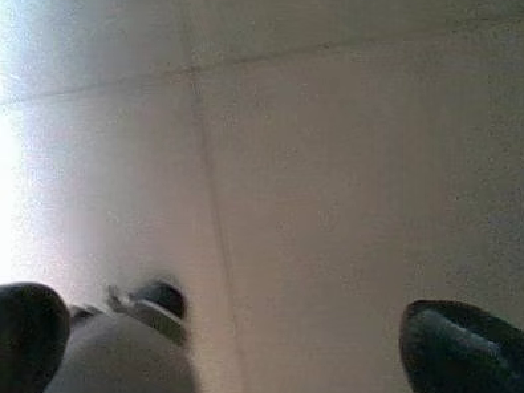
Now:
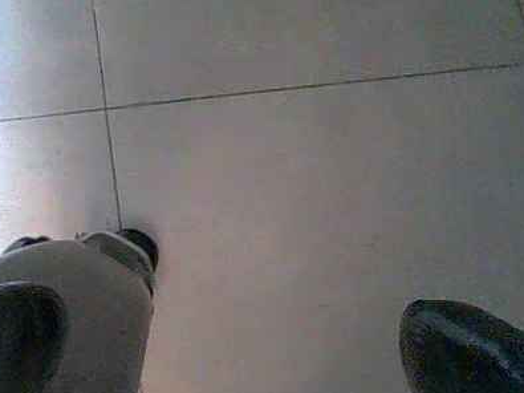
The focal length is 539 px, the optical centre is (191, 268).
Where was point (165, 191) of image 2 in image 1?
[254, 147]
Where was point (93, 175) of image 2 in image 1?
[183, 136]
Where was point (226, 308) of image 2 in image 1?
[320, 261]
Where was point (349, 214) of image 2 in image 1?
[440, 159]
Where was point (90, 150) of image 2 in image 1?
[179, 111]
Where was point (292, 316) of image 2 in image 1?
[387, 266]
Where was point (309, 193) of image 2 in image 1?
[398, 140]
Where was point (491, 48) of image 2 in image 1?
out of view
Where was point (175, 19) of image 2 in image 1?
out of view
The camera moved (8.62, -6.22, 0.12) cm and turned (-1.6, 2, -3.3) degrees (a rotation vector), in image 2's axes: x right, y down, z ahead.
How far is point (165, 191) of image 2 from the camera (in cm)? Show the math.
In image 1: (254, 147)
Lens distortion: small
Without the rotation = (254, 147) rotated by (1.6, -2, 3.3) degrees = (243, 135)
Parallax in x = 243 - 165 = 78 px
Pixels from centre = 243 - 191 = 52 px
Depth = (focal length * move right - pixels from centre * move ahead) / parallax = (539 * 8.62 - 52 * 0.12) / 78 = (4646.18 - 6.24) / 78 = 4639.94 / 78 = 59.5 cm
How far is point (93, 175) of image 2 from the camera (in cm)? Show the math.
In image 1: (183, 136)
Lens distortion: small
Without the rotation = (183, 136) rotated by (1.6, -2, 3.3) degrees = (172, 119)
Parallax in x = 172 - 93 = 79 px
Pixels from centre = 172 - 191 = -19 px
Depth = (focal length * move right - pixels from centre * move ahead) / parallax = (539 * 8.62 - (-19) * 0.12) / 79 = (4646.18 - (-2.28)) / 79 = 4648.46 / 79 = 58.8 cm
